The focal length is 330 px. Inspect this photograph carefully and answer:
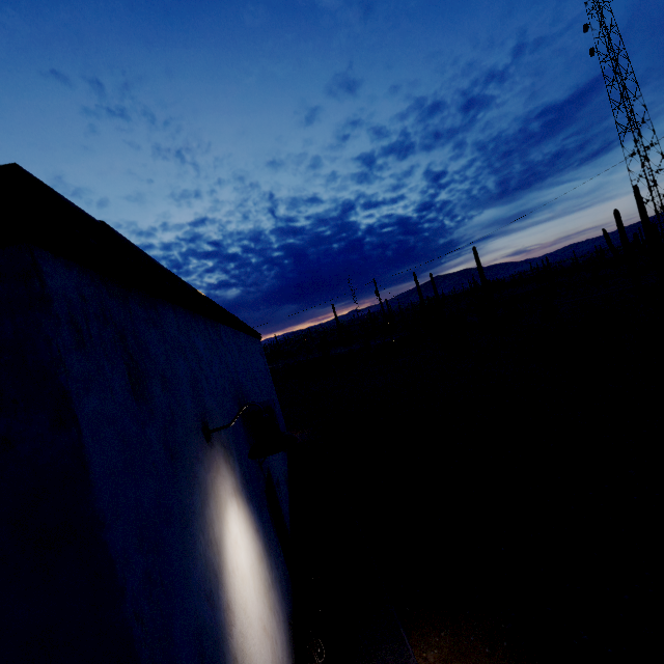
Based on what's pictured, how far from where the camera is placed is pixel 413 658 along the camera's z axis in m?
4.10

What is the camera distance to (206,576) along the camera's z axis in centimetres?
205

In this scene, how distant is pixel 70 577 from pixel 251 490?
2.92 meters

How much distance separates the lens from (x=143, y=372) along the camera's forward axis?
200 cm

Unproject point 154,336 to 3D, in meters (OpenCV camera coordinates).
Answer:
(-1.25, 0.03, 2.34)

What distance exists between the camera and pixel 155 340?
7.66 feet

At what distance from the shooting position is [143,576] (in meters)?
1.42

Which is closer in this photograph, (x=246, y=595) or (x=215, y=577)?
(x=215, y=577)

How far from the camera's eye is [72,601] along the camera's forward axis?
1262 millimetres

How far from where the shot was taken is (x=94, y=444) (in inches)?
53.4

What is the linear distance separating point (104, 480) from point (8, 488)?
1.01 ft

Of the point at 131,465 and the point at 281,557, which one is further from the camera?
the point at 281,557

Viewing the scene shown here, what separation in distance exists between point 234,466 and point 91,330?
2.45m

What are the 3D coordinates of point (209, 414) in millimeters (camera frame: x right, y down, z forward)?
(-1163, 780, 3141)

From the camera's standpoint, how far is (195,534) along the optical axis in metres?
2.06

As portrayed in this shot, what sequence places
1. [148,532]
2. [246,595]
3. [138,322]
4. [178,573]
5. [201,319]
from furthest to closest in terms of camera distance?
[201,319]
[246,595]
[138,322]
[178,573]
[148,532]

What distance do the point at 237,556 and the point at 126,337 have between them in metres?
2.04

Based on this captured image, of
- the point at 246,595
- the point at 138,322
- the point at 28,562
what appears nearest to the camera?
the point at 28,562

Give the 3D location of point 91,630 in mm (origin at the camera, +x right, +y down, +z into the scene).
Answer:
(-916, 1138, 1267)

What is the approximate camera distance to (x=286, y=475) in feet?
28.7

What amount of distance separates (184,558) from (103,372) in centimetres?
112

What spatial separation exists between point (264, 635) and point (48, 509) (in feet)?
8.30

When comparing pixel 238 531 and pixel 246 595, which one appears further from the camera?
pixel 238 531
